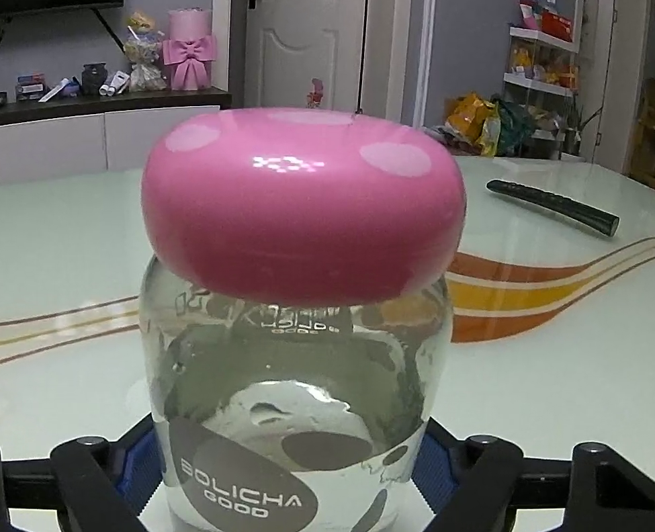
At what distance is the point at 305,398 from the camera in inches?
3.49

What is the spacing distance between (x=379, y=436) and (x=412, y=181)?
0.050 meters

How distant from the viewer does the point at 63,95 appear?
4.954ft

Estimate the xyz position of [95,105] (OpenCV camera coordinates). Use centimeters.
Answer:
(-70.9, -51.2, 138.1)

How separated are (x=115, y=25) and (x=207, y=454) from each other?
186.2 cm

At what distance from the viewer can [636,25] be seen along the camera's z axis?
2.586 metres

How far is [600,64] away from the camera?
9.302 feet

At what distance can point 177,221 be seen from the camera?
80 millimetres

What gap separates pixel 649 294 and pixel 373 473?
1.233 ft

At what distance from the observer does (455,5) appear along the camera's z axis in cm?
201.9

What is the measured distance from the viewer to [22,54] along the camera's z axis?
143.8cm

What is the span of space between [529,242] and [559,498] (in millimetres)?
379

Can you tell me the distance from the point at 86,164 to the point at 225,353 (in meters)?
1.591

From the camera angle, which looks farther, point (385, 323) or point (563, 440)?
point (563, 440)

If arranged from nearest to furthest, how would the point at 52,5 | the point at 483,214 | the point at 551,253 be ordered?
the point at 551,253
the point at 483,214
the point at 52,5

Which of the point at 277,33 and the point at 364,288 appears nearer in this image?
the point at 364,288

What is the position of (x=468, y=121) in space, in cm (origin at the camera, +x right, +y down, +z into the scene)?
(63.2, -64.4, 210.7)

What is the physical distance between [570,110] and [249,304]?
8.936ft

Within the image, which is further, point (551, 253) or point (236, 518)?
point (551, 253)

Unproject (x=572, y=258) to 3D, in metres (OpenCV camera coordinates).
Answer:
(0.220, -0.009, 0.412)

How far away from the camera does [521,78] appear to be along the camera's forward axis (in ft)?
7.141

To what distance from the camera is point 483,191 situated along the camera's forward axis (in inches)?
22.34

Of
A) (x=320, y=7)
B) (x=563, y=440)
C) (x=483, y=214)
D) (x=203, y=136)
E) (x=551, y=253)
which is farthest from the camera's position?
(x=320, y=7)
